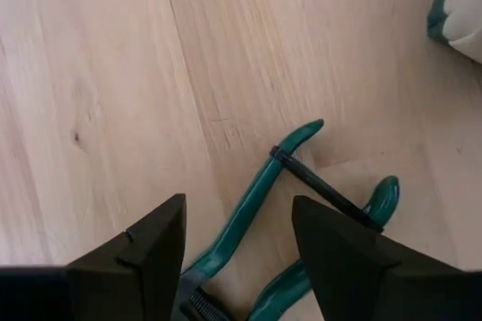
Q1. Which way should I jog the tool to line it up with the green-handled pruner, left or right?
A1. left

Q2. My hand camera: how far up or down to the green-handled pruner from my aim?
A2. down by 5.4cm

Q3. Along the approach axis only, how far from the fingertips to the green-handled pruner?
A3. 0.5cm

